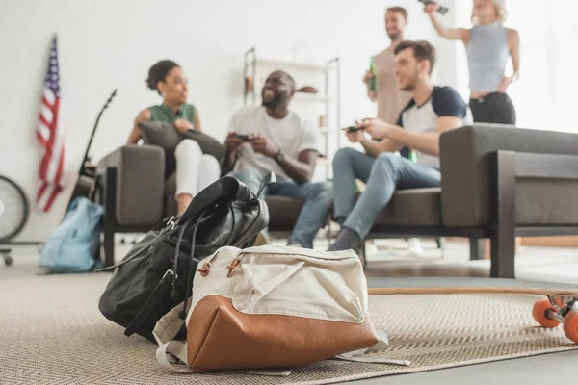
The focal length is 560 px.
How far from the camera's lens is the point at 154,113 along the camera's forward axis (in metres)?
3.18

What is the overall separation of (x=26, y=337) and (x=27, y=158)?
3.94 metres

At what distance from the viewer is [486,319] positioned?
141cm

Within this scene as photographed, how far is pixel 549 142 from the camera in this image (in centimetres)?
210

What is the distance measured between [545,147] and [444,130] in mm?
420

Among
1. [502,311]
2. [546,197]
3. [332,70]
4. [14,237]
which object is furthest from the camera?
[332,70]

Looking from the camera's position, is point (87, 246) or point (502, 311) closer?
point (502, 311)

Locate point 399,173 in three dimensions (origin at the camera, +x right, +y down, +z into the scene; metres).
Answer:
(0.46, -0.08, 2.30)

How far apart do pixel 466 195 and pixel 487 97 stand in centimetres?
178

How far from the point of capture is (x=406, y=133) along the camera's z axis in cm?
241

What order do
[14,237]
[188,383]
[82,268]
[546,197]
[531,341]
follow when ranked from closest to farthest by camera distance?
[188,383] < [531,341] < [546,197] < [82,268] < [14,237]

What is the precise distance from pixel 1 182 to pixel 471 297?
13.2 feet

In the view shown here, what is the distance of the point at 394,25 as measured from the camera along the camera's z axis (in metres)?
3.82

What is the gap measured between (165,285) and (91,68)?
4.41 meters

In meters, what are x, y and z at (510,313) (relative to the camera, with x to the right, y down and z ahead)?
(0.60, 0.33, 1.50)

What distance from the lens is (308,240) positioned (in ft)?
8.52

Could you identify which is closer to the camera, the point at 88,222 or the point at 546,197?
the point at 546,197

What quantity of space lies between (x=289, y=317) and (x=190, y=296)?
267mm

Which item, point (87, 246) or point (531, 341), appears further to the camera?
point (87, 246)

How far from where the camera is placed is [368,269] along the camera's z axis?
2848mm

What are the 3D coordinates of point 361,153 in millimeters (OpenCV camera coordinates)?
(334, -179, 2547)

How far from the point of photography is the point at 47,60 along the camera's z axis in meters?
4.77

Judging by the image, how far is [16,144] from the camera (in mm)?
4684
